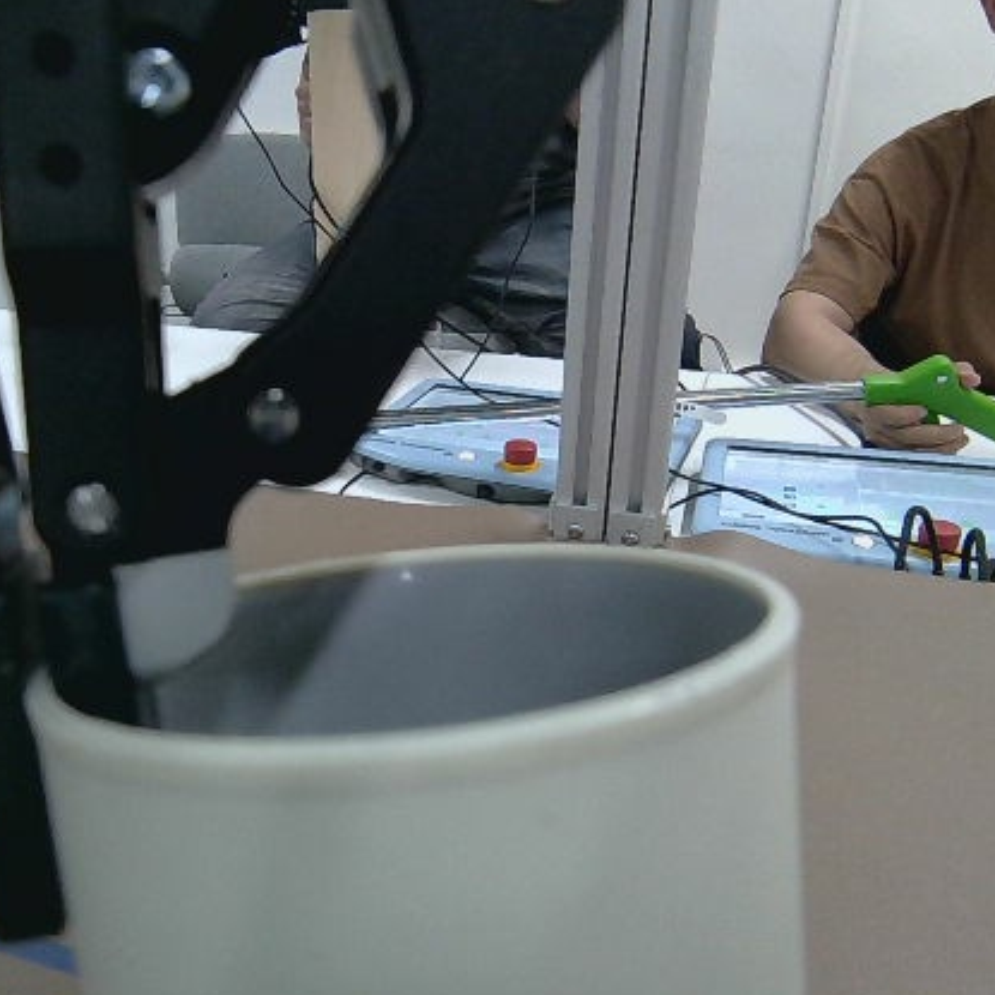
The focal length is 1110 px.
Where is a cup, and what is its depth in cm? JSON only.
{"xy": [439, 912], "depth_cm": 10.9}
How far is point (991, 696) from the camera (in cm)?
52.3
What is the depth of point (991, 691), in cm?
52.5
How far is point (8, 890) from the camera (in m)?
0.137
